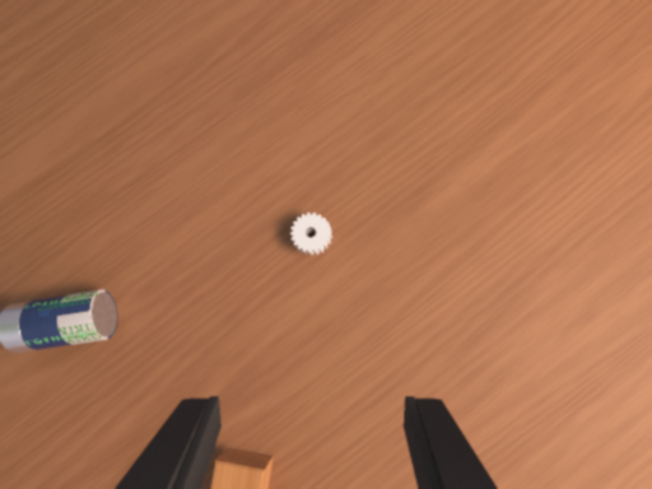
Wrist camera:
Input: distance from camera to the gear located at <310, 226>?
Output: Looks like 30.2 centimetres.
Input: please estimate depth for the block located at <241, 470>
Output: The block located at <241, 470> sits about 26.3 centimetres away.
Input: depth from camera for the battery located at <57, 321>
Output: Its depth is about 28.2 centimetres.
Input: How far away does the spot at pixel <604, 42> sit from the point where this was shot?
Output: Somewhere near 32.4 centimetres.
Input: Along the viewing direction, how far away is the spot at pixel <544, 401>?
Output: Looks like 28.7 centimetres.
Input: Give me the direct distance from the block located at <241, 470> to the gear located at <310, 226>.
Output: Close to 15.4 centimetres.
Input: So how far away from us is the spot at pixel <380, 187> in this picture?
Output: I'd say 31.7 centimetres.
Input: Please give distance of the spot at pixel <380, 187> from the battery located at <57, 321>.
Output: Looks like 22.7 centimetres.
